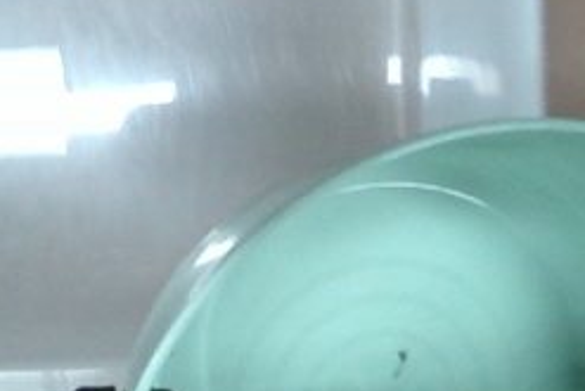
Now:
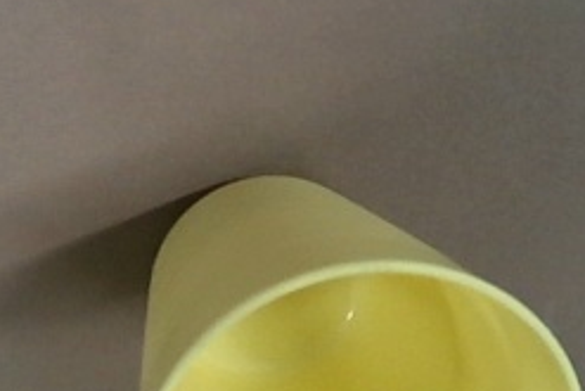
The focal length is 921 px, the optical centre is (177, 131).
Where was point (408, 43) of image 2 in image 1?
out of view
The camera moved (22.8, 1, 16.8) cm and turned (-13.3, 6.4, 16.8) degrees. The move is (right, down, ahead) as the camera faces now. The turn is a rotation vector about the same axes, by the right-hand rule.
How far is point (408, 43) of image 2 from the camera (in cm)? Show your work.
Match in image 1: out of view, so can't triangulate
Estimated depth ≈ 21.7 cm
